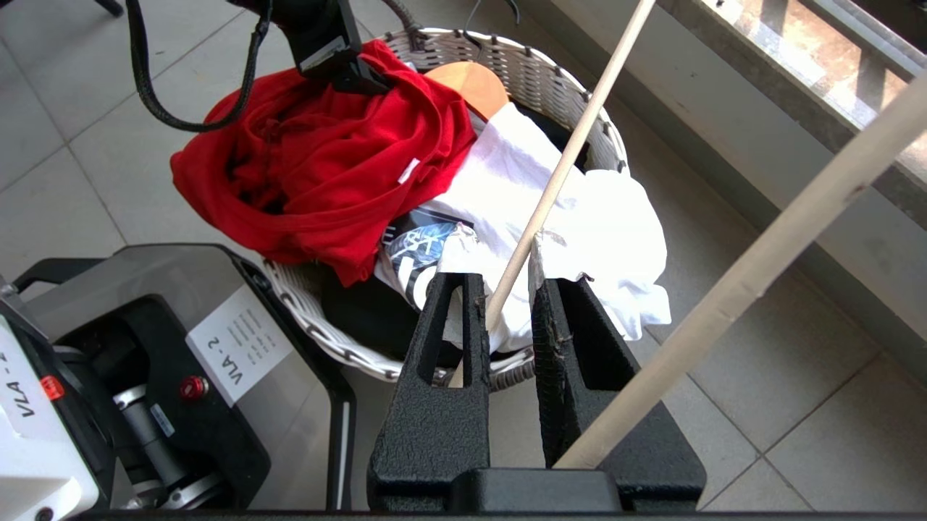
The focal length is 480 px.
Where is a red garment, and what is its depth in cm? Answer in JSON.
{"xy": [287, 176], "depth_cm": 37.7}
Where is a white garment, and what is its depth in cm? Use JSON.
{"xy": [603, 219], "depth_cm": 37.3}
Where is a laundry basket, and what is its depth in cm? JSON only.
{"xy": [542, 85], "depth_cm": 48.2}
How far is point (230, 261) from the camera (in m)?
0.548
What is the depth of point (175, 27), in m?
0.961
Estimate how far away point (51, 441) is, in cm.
42.4
